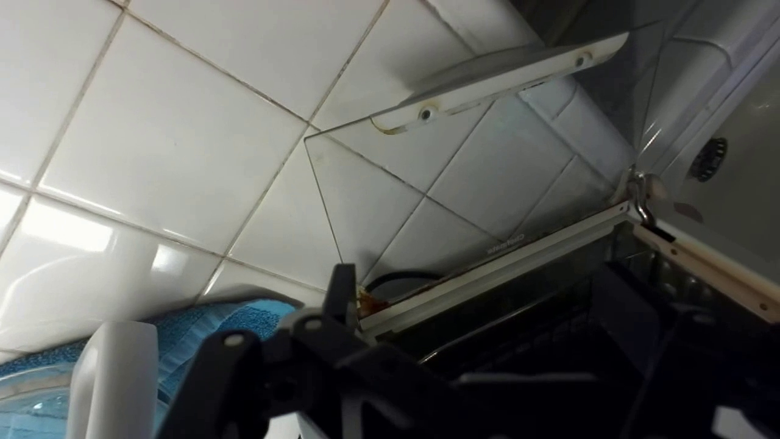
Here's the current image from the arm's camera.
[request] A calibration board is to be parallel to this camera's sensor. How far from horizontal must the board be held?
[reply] Approx. 37 deg
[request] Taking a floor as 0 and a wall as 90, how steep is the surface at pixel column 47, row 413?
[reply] Approx. 4 deg
